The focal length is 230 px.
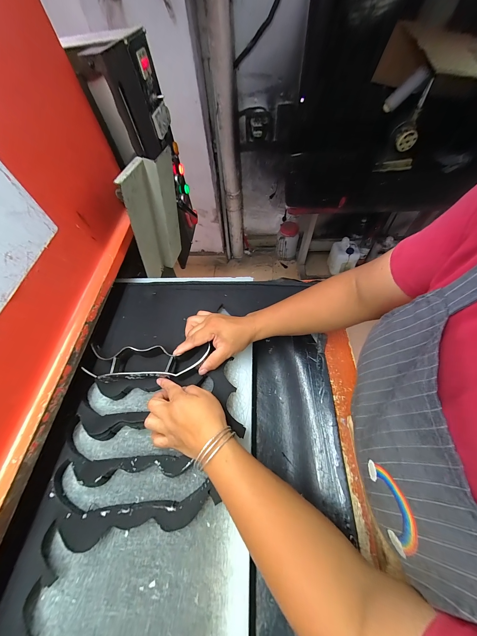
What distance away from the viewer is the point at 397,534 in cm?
18.4

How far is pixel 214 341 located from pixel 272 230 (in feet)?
5.79

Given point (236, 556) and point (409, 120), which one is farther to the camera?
point (409, 120)

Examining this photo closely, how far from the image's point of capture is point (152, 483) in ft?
1.11

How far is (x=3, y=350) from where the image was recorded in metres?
0.28

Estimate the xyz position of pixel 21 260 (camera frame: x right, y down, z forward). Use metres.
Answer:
(-0.291, -0.077, 0.306)

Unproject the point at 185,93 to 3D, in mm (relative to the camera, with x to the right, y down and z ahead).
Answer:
(-237, -1000, 1014)

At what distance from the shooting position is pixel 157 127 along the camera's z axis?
559 millimetres

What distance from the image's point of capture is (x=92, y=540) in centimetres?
29.1

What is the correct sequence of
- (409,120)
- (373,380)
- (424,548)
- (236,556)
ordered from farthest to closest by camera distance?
(409,120) → (236,556) → (373,380) → (424,548)

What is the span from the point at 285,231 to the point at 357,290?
5.067 feet

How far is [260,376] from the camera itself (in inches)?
17.73

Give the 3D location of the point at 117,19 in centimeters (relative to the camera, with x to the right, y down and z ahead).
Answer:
(-44.8, -110.3, 84.1)

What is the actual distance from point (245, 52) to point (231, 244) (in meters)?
1.07

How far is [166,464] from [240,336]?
21.6 cm

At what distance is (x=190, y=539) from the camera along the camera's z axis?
0.992 ft

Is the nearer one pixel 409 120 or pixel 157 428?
pixel 157 428

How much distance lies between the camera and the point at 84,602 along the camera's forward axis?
0.28 metres

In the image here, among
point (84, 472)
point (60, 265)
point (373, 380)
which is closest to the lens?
point (373, 380)

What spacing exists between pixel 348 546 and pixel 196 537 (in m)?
0.19

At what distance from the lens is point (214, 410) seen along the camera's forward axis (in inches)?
12.65

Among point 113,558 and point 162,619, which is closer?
point 162,619

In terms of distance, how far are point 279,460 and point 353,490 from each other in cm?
11.1
